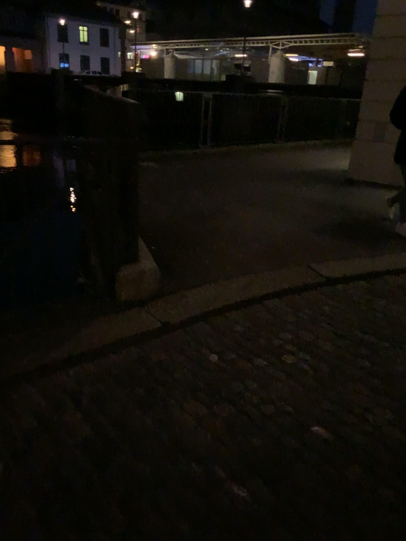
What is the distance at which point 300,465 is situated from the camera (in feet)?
5.56

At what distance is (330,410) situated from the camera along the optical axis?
200 cm

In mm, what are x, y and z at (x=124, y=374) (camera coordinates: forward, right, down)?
(2256, -392, 554)

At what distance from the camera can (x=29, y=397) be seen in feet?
6.77

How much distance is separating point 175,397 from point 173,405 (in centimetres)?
7

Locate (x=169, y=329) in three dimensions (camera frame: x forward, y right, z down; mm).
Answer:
(2674, -198, 391)

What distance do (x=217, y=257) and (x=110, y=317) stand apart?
3.98 feet

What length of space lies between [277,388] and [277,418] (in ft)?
0.73

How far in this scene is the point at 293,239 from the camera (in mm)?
4168

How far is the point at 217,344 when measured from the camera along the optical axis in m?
2.55

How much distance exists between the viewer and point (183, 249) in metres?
3.75

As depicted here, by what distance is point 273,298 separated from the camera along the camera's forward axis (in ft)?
10.2

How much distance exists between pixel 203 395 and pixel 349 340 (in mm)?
989

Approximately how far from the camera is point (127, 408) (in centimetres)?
200

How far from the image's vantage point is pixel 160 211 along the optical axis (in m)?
4.68

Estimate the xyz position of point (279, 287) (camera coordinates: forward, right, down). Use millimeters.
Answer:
(3238, 559, 166)

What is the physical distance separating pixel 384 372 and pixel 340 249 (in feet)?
6.04
